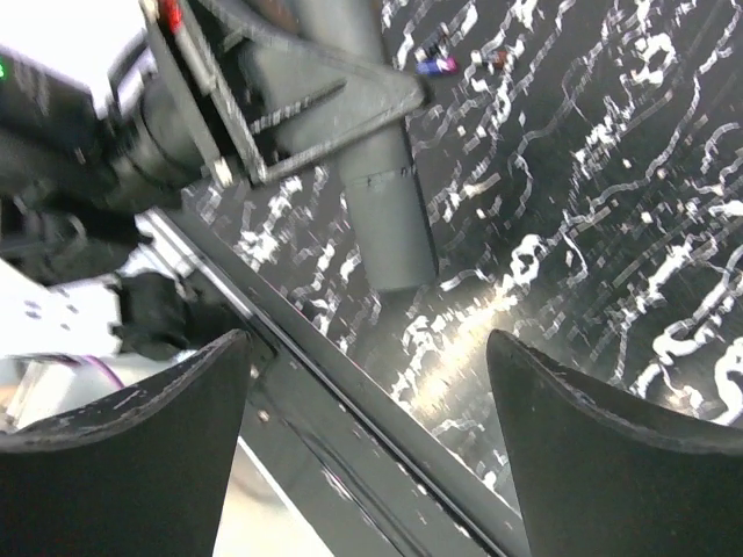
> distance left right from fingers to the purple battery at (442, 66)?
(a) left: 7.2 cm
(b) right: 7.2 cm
b
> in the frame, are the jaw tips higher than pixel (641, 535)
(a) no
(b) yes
b
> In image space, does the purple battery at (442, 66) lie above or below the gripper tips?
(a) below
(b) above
b
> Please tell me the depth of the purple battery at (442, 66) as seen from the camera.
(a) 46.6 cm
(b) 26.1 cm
a
